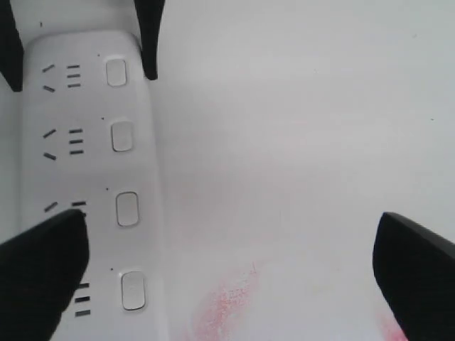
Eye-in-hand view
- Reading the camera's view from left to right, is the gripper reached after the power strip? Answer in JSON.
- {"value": "yes"}
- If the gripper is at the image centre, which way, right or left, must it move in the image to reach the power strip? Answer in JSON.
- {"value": "left"}
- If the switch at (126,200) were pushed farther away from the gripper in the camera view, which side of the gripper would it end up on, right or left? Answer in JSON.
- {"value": "left"}
